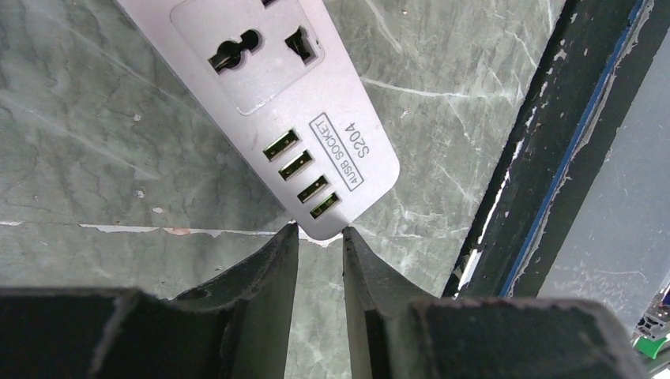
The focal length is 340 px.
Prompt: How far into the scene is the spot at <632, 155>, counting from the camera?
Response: 30.6 cm

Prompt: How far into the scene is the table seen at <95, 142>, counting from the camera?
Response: 11.6 cm

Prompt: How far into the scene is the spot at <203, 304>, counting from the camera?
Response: 6.6 cm

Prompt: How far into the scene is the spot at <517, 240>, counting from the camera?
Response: 27.1 cm

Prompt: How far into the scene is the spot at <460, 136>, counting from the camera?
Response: 19.8 cm

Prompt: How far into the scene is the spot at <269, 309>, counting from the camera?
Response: 8.6 cm

